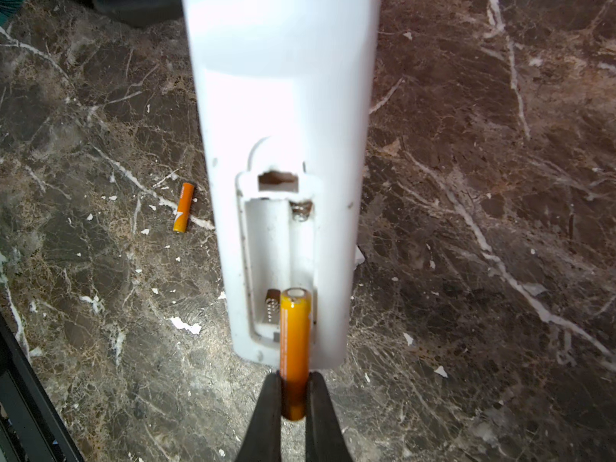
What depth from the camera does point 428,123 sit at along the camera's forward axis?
22.4cm

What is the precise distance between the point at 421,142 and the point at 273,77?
0.19 m

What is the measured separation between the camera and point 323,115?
6.9 centimetres

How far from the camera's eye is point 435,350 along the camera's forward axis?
189 mm

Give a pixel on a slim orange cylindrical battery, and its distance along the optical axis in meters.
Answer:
(294, 327), 0.078 meters

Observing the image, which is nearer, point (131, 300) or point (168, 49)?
point (131, 300)

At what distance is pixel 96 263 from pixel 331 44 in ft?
0.94

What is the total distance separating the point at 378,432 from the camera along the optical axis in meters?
0.18

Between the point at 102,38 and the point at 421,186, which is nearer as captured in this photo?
the point at 421,186

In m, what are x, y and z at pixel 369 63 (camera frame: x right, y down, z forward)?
(0.015, -0.039, 0.066)

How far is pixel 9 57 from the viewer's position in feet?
1.04

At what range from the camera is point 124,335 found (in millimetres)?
222

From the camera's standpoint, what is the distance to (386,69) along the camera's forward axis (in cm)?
24.0

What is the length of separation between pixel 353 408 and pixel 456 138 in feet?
0.69

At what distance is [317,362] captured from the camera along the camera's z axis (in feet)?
0.32

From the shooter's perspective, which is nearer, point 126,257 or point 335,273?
point 335,273

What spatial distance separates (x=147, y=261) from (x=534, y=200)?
32.1 cm

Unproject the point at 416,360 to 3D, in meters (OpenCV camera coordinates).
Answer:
(0.077, 0.088, 0.189)

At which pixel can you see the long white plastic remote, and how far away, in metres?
(280, 99), 0.068 metres
